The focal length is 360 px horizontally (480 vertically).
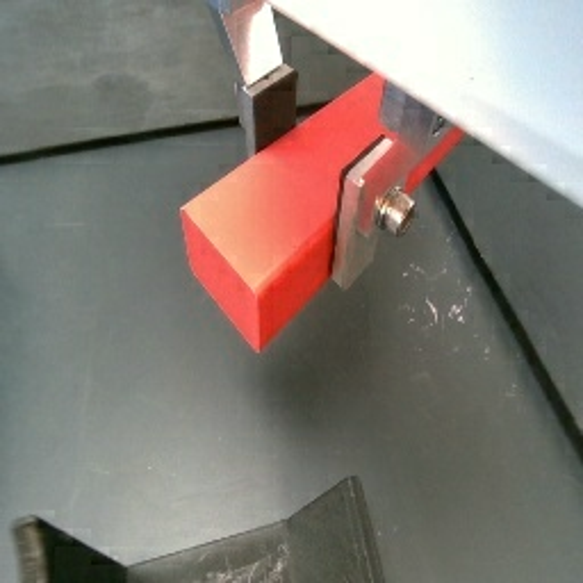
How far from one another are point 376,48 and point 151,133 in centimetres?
27.6

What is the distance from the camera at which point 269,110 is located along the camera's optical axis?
0.463ft

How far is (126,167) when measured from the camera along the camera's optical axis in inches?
11.55

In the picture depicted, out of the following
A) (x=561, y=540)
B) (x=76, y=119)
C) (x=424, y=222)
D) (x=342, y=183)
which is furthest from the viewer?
(x=76, y=119)

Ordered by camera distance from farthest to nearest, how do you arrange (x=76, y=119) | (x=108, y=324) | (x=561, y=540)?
(x=76, y=119) → (x=108, y=324) → (x=561, y=540)

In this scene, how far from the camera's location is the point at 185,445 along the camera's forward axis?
18.4 centimetres

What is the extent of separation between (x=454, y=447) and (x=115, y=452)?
175 millimetres

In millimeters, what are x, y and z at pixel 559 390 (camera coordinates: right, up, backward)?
(143, -38, -184)

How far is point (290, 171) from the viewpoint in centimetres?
14.0

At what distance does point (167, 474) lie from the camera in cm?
17.8

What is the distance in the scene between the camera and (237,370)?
0.20 m

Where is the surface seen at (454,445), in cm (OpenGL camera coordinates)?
(8.7, -5.8, -18.2)

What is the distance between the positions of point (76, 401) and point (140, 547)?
7.3 cm

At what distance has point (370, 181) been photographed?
0.11 metres

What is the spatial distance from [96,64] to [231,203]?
9.49 inches

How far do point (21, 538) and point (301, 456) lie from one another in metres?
0.12

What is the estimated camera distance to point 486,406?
0.629 ft

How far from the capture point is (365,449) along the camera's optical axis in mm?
182

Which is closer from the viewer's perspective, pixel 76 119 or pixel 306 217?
pixel 306 217

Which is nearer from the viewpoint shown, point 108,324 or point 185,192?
point 108,324

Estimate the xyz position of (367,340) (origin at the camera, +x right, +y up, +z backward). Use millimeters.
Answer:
(49, -21, -212)

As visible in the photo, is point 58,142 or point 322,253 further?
point 58,142

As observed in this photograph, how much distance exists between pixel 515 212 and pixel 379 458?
0.15 m
